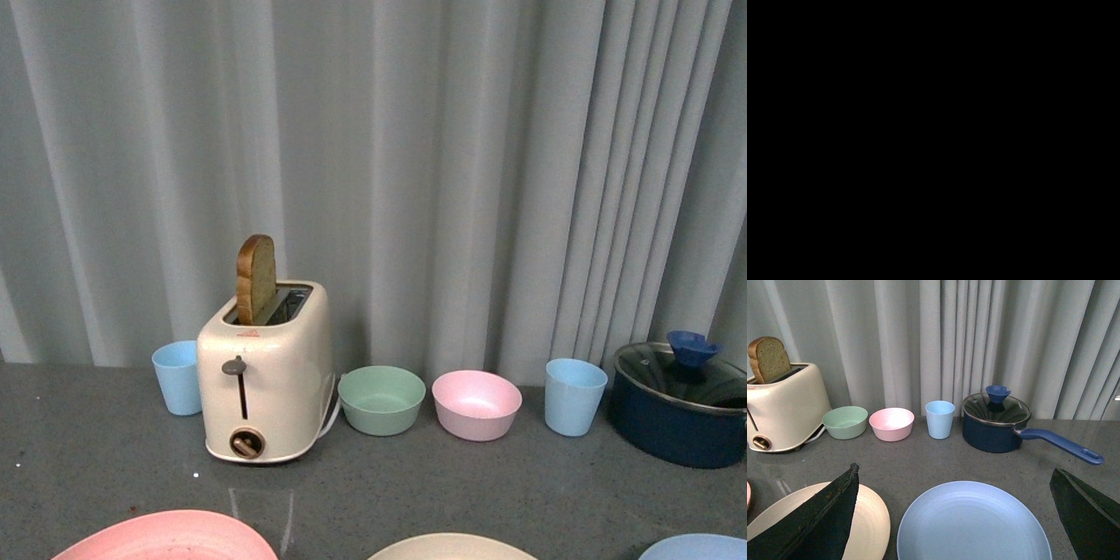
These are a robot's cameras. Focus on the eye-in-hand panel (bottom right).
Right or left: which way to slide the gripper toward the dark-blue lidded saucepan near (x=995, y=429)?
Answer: Right
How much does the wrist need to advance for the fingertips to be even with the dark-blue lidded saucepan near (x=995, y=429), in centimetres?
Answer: Approximately 37.1 cm
